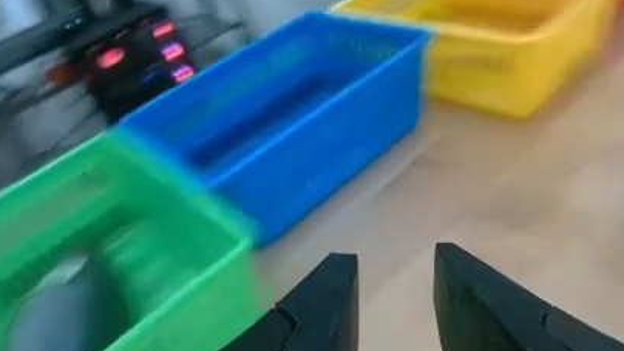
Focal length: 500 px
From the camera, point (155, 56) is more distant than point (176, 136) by 2.065 metres.
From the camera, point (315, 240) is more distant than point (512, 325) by 0.185 metres.
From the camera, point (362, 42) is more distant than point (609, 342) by 0.255 metres.
